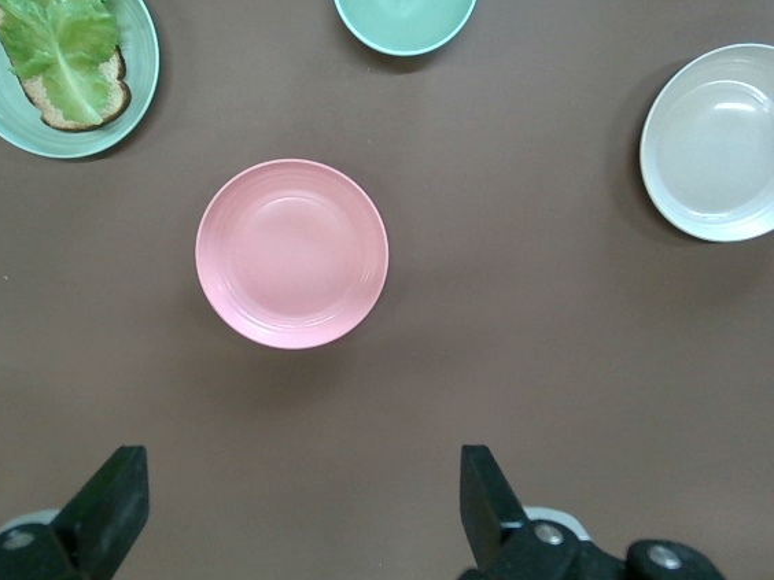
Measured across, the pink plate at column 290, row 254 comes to 20 cm.
